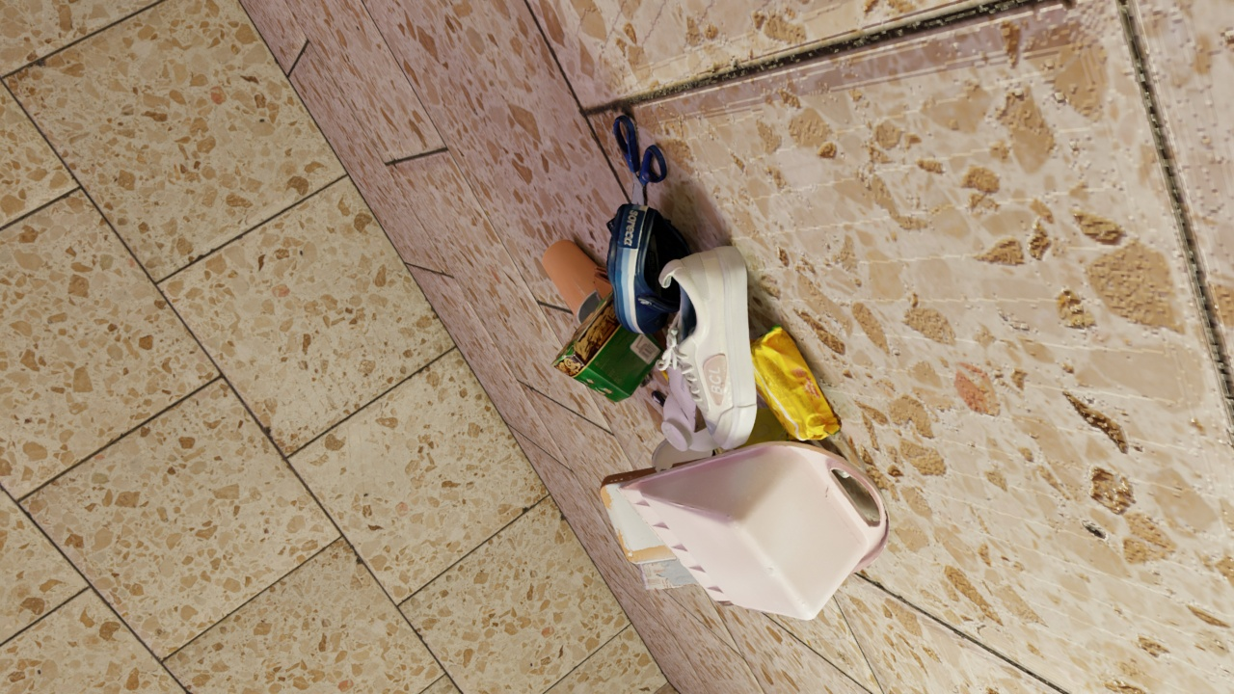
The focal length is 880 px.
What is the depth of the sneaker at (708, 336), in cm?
93.6
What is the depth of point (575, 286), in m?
1.250
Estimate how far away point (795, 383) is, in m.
0.913
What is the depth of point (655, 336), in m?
1.173
